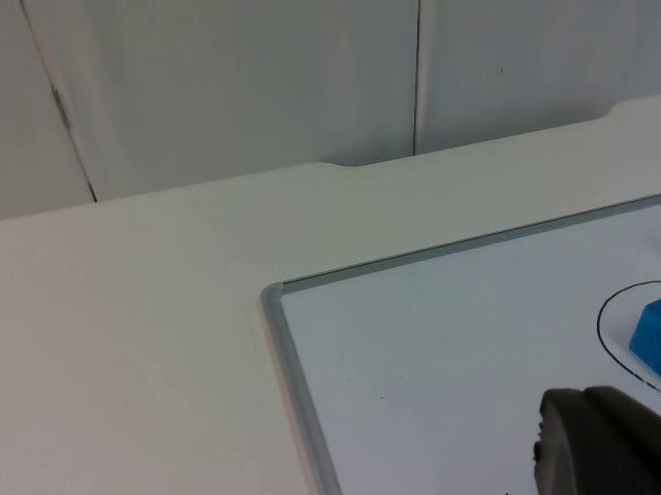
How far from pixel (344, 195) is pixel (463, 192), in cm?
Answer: About 13.5 cm apart.
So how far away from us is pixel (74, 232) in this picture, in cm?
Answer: I'd estimate 68.9 cm.
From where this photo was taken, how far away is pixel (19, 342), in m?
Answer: It's 0.561 m away.
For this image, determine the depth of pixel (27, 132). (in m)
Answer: Looks like 0.656 m.
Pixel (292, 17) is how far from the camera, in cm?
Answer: It's roughly 66.7 cm from the lens.
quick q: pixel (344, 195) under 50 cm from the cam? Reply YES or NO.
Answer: NO
